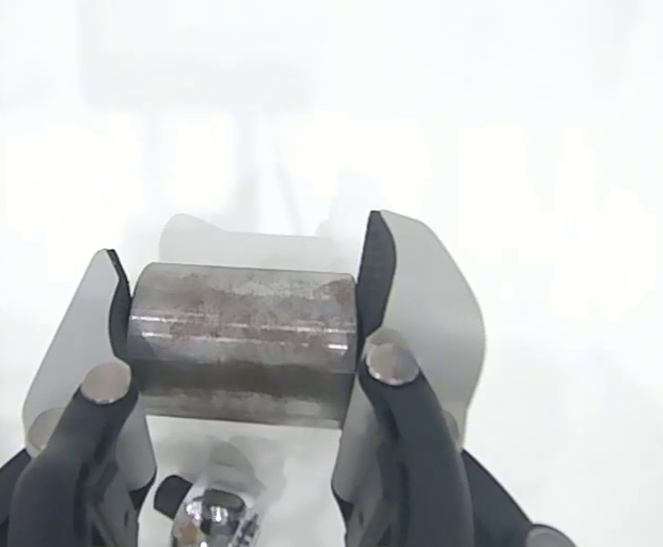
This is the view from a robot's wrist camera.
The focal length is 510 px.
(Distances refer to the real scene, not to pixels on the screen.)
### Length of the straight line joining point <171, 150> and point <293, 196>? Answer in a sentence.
The actual distance between point <171, 150> and point <293, 196> is close to 3.6 cm.

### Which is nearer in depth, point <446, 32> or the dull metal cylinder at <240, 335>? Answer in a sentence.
Between the dull metal cylinder at <240, 335> and point <446, 32>, the nearer to the camera turns out to be the dull metal cylinder at <240, 335>.

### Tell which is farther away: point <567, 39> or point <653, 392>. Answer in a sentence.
Of point <567, 39> and point <653, 392>, the one with the larger depth is point <653, 392>.

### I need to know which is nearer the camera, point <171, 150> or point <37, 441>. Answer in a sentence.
In the comparison between point <171, 150> and point <37, 441>, the closer to the camera is point <37, 441>.

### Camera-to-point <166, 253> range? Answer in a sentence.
Relative to the camera, point <166, 253> sits at a depth of 14.5 cm.

